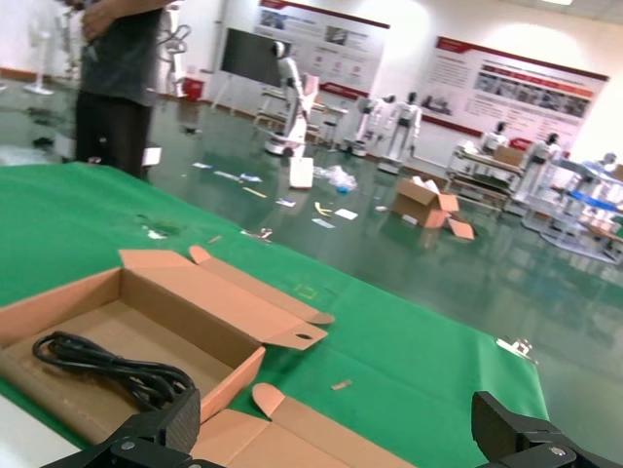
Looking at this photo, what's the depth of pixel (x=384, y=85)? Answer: 6041mm
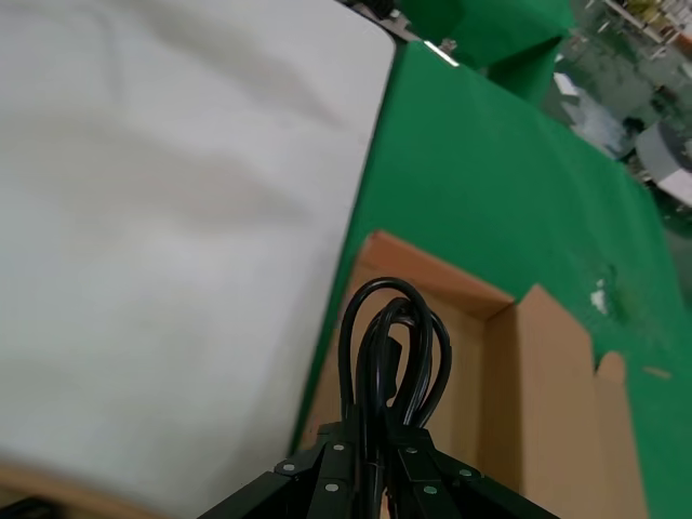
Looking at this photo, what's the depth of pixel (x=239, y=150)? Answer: 465mm
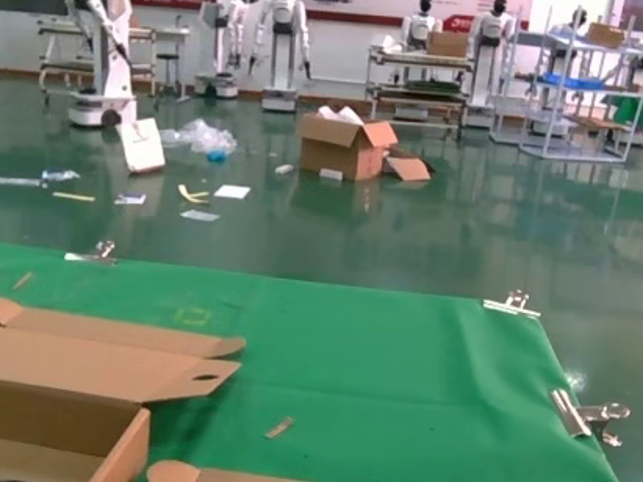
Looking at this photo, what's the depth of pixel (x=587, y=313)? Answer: 2636mm
